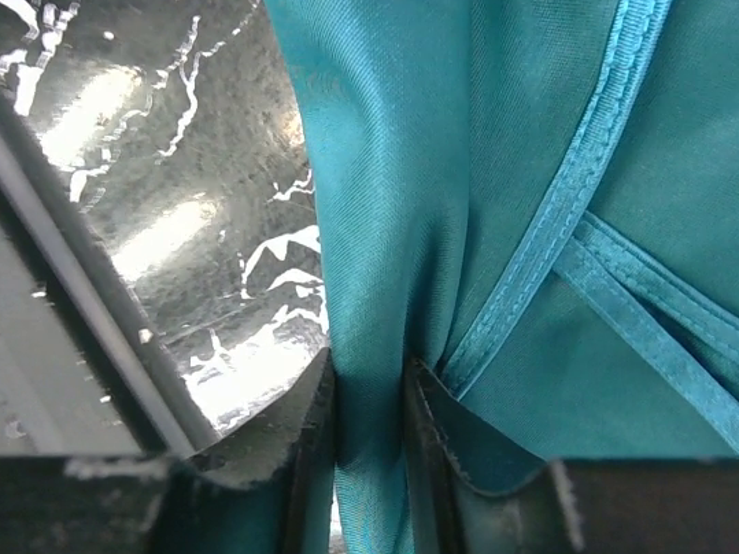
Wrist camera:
From the camera's viewpoint, the farther of the spot at pixel x=125, y=67 and the spot at pixel x=631, y=365 is the spot at pixel x=125, y=67.
From the look of it, the spot at pixel x=95, y=17 is 16 cm from the camera.
The spot at pixel x=95, y=17 and the spot at pixel x=202, y=484 sit about 17 cm from each other.
